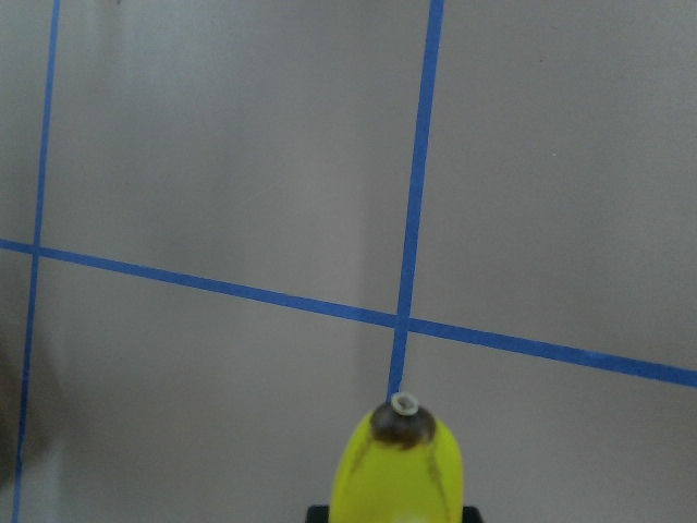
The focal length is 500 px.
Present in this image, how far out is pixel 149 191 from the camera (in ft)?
1.512

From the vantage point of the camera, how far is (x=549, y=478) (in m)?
0.328

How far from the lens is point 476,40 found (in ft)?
1.127

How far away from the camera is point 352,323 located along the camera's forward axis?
0.382 m

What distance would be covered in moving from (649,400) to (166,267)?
38.7 cm

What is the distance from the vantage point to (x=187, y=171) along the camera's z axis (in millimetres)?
443

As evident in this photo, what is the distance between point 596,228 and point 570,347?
77 mm

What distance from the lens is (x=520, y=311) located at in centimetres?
33.4

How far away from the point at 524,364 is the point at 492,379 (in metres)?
0.024

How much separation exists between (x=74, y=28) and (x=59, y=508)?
48.6 centimetres

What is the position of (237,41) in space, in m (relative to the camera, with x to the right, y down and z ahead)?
(-0.093, -0.183, 0.421)

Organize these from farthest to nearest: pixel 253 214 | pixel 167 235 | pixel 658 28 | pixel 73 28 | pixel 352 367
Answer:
1. pixel 73 28
2. pixel 167 235
3. pixel 253 214
4. pixel 352 367
5. pixel 658 28

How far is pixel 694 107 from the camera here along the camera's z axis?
0.966 ft

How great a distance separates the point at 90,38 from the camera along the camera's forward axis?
488mm

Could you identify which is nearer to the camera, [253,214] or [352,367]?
[352,367]

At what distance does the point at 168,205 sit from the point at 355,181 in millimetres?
183

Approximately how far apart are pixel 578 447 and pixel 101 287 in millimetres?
431

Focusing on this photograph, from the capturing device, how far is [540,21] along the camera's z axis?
0.327m

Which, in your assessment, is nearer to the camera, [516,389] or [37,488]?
[516,389]

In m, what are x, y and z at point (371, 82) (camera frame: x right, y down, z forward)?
(0.017, -0.132, 0.374)

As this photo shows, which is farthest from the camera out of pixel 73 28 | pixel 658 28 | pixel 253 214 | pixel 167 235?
pixel 73 28

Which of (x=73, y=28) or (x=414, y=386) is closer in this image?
(x=414, y=386)

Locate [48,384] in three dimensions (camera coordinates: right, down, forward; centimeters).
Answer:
(-31.1, 12.9, 51.8)
